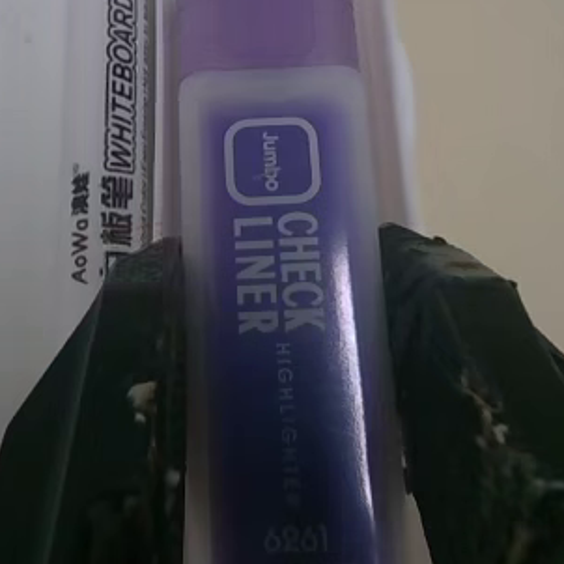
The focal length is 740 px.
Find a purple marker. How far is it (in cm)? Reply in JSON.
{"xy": [294, 462], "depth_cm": 7.6}
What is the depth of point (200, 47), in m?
0.09
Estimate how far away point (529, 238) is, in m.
0.12
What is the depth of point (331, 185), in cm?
8.5
